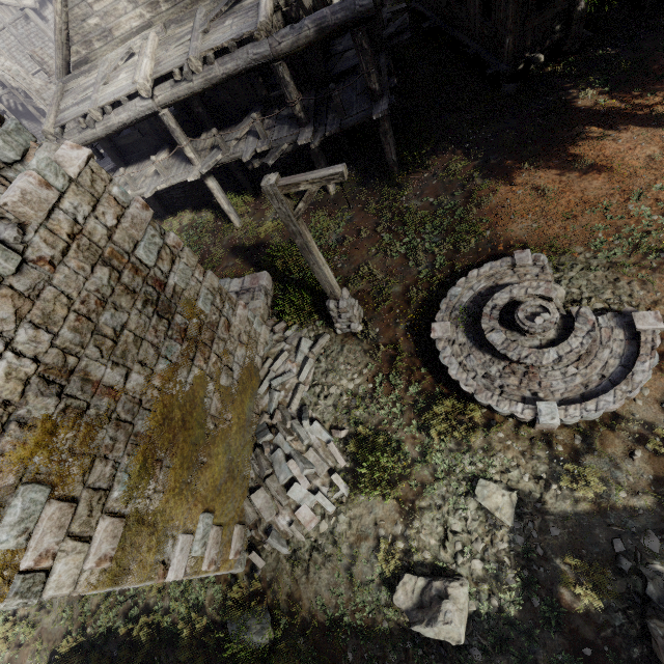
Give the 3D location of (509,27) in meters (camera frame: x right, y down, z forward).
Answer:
(5.69, -9.74, 10.62)

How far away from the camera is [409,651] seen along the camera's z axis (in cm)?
593

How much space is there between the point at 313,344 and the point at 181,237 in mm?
9964

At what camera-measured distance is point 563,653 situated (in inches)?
203

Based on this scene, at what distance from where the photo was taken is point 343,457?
26.2 ft

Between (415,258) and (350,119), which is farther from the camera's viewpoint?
(350,119)

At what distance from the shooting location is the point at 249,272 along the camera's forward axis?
1229cm

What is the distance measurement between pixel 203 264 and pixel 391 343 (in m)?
9.20

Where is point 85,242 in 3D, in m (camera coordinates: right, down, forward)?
(-3.80, -1.38, 5.12)

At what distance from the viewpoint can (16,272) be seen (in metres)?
4.18

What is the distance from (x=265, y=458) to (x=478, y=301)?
651cm

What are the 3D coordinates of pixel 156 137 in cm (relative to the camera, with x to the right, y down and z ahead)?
(-719, -795, 1357)

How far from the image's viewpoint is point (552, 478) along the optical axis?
6.28m

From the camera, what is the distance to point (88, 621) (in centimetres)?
838

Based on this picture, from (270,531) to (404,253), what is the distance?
27.1ft

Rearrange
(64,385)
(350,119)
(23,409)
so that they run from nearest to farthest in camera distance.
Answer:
(23,409)
(64,385)
(350,119)

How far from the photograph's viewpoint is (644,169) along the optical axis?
8383mm

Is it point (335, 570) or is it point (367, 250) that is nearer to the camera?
point (335, 570)

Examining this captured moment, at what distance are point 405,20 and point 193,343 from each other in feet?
41.4

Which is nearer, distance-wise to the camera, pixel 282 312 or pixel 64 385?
pixel 64 385

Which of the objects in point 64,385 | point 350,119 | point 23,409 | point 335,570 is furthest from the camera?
point 350,119

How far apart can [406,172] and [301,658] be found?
1334cm

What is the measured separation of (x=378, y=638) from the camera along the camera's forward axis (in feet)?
20.3
